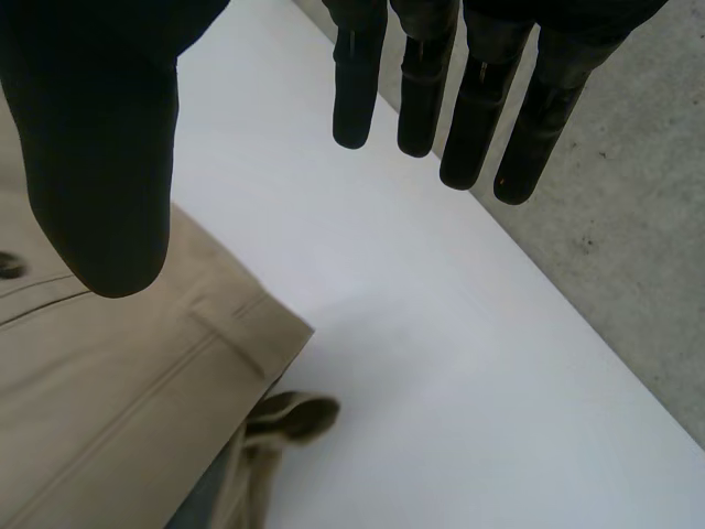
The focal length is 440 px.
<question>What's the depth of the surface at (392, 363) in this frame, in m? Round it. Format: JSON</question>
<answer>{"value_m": 0.37}</answer>
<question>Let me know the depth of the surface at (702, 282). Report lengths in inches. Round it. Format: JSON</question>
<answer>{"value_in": 20}</answer>
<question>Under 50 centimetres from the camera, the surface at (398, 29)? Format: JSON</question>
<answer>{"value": false}</answer>
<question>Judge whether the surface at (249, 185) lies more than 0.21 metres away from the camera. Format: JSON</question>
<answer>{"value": true}</answer>
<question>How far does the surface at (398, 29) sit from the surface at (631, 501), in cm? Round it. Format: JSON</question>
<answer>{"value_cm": 73}</answer>
